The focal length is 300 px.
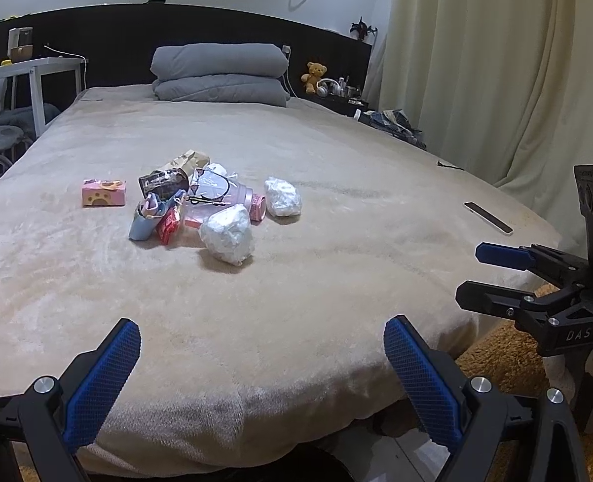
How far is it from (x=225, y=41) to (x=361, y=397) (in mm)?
2085

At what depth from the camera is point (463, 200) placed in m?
0.710

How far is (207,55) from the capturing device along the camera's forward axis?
120.0 centimetres

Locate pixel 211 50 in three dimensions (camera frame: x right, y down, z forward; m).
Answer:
(-0.381, -0.913, 1.209)

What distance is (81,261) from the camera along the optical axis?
0.248m

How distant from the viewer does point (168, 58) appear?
1140mm

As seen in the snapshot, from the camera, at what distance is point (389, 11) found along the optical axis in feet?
6.067

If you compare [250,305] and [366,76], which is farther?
[366,76]

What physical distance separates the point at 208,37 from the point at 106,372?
2096 millimetres

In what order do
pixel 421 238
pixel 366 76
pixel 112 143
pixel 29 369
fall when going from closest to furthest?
pixel 29 369, pixel 421 238, pixel 112 143, pixel 366 76

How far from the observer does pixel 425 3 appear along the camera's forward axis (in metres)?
1.443

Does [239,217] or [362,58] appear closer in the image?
[239,217]

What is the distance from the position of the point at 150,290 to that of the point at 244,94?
1304mm

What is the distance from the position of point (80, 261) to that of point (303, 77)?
85.80 inches

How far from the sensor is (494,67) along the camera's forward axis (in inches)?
45.60

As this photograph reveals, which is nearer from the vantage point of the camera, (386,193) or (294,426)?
(294,426)

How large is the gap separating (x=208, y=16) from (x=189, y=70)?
2.389ft

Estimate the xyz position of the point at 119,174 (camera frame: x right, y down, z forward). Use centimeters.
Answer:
(-26.7, -10.1, 40.1)

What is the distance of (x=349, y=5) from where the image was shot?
6.245ft

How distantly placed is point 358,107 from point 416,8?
0.884 m

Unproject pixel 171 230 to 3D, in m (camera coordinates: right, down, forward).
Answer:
(-0.130, -0.011, 0.300)

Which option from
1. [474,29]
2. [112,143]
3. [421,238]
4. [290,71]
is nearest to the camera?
[421,238]

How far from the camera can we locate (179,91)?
119.4 cm
